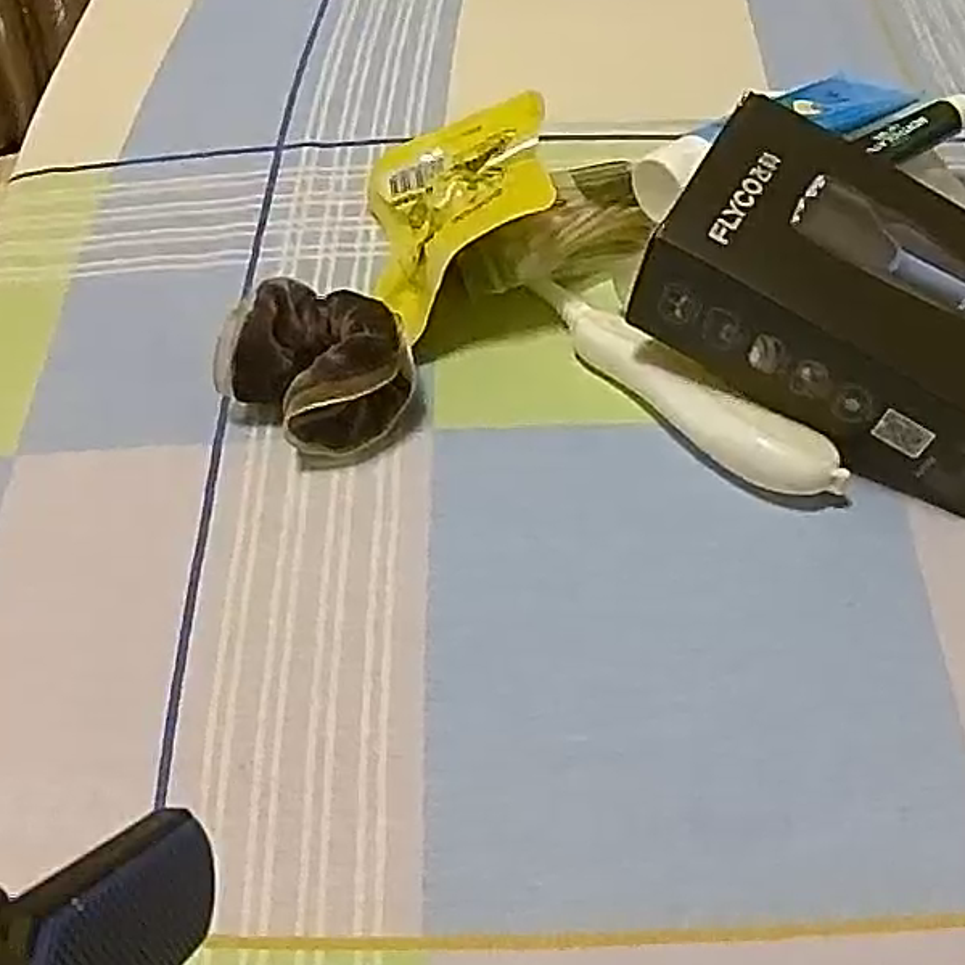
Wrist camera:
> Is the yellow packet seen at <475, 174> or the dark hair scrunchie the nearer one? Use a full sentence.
Depth-wise, of the yellow packet seen at <475, 174> and the dark hair scrunchie, the nearer is the dark hair scrunchie.
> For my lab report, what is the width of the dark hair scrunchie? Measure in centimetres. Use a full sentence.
A gripper closing on the dark hair scrunchie needs an opening of about 6.3 cm.
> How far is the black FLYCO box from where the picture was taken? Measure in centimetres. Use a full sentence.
The estimated depth of the black FLYCO box from the camera is 33.5 cm.
